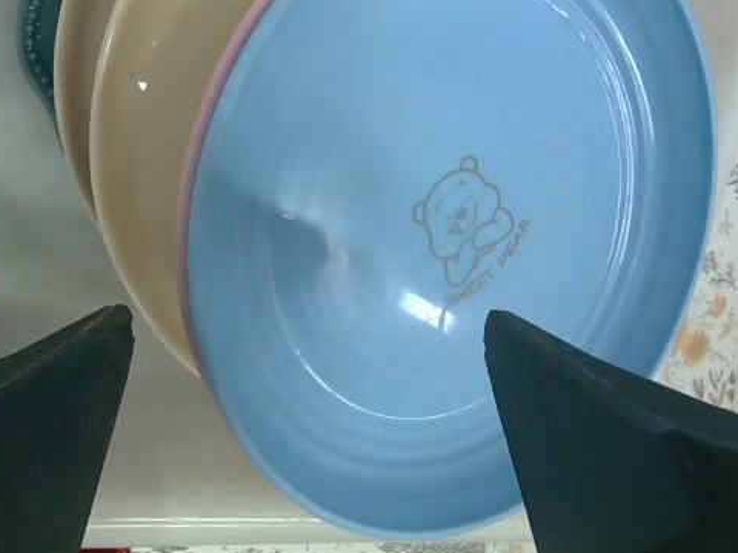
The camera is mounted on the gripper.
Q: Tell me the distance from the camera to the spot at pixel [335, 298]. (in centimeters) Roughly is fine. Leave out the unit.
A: 19
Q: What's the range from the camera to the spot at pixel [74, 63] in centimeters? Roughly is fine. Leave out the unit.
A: 18
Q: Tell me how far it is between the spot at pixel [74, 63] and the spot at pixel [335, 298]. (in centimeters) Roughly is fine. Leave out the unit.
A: 11
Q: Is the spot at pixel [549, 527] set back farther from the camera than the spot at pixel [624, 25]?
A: No.
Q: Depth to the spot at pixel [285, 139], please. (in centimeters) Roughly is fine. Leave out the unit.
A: 16
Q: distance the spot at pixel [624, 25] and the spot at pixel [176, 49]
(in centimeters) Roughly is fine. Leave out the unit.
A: 14
